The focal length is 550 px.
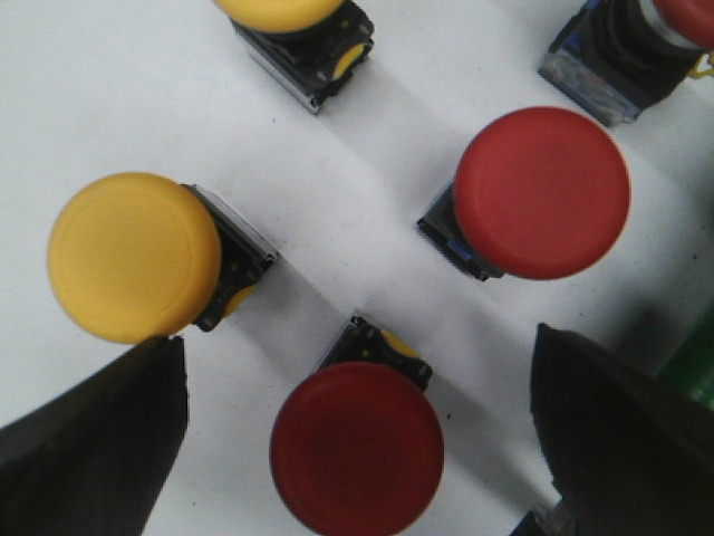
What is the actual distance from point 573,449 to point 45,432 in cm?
8.4

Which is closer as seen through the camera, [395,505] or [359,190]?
[395,505]

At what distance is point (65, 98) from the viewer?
0.646 feet

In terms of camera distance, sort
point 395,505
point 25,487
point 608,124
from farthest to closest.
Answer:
point 608,124 > point 395,505 > point 25,487

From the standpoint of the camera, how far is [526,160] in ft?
0.394

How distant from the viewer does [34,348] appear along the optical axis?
196 mm

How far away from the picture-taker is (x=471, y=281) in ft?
0.636

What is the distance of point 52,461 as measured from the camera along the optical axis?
67 mm

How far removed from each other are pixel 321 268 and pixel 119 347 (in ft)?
0.252

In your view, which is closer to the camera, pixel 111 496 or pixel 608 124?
pixel 111 496

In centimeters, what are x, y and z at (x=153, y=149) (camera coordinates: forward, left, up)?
(19.6, 7.3, 3.4)

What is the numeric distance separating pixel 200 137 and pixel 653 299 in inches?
6.64

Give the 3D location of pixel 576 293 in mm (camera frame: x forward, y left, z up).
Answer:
(192, -76, -17)

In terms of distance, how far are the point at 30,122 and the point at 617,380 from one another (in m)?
0.203

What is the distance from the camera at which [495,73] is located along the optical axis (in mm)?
195

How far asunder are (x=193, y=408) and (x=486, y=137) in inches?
5.48

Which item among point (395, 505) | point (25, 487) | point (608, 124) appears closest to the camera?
point (25, 487)

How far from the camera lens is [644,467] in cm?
7.7

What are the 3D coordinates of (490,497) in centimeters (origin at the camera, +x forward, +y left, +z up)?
(19.2, -4.6, -8.8)

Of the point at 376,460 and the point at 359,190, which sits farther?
the point at 359,190

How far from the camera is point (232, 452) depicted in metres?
0.194

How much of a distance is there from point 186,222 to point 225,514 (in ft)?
0.406

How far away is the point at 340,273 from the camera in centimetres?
19.4
